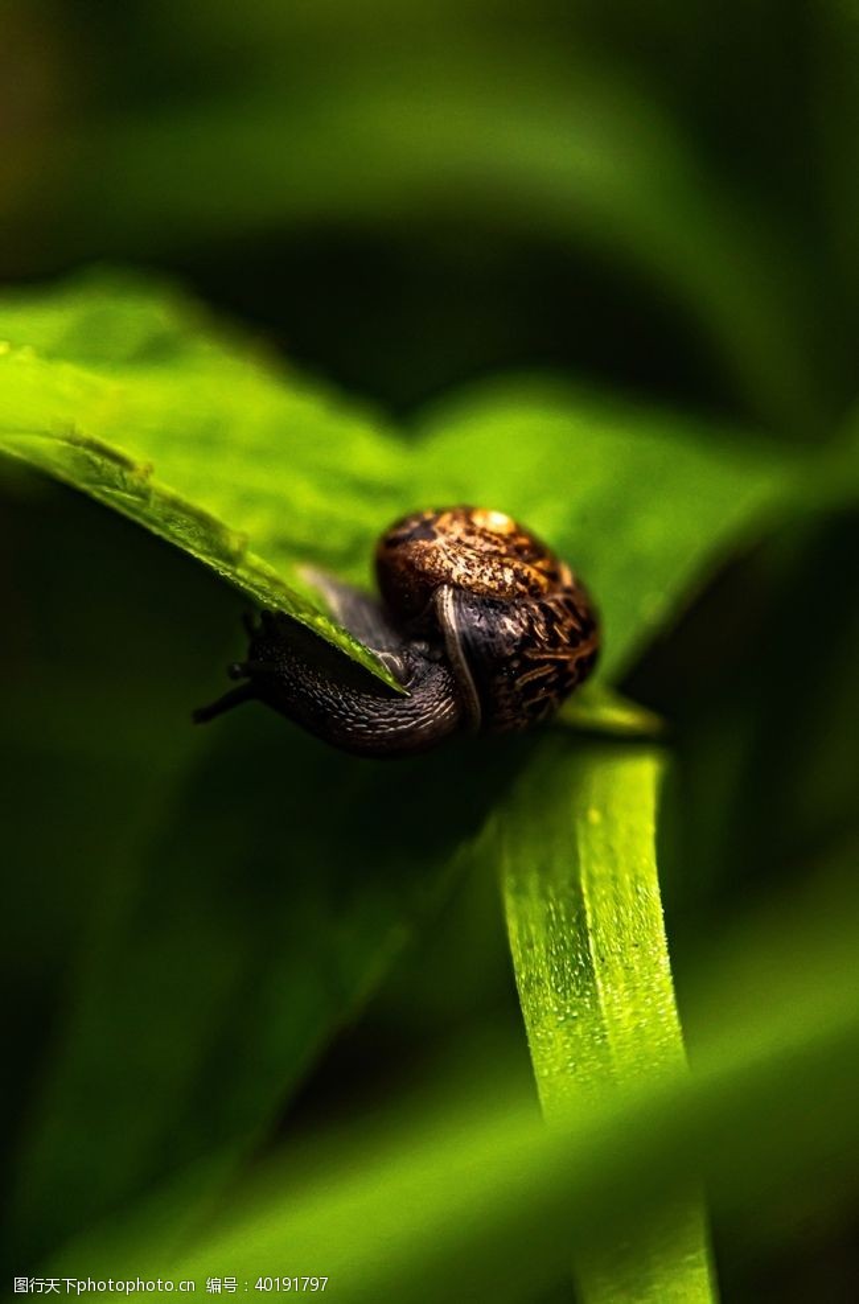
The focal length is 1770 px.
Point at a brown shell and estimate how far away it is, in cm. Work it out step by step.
Position in the image: (490, 611)
Edges: (409, 518), (567, 695)
Size in the image = sqrt((567 - 409)^2 + (695 - 518)^2) = 237 px
Physical size: about 1.9 cm
Depth = focal length * physical size / size in the image = 1770 * 1.9 / 237 = 14.2 cm
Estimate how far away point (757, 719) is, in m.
0.178
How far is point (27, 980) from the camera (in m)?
0.181
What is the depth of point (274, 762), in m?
0.143
